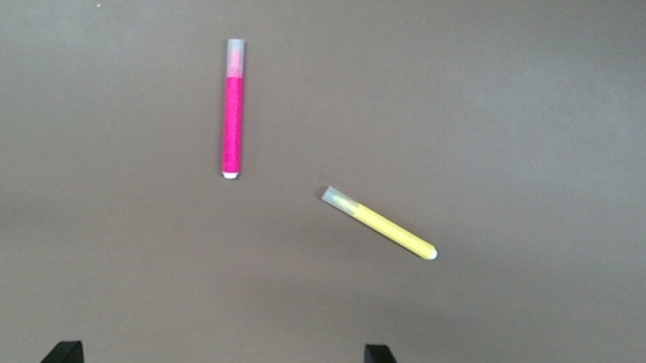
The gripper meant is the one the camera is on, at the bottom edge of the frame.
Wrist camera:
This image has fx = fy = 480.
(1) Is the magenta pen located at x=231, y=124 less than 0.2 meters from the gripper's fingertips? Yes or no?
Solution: No
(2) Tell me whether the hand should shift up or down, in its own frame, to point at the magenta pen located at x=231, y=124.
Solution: Up
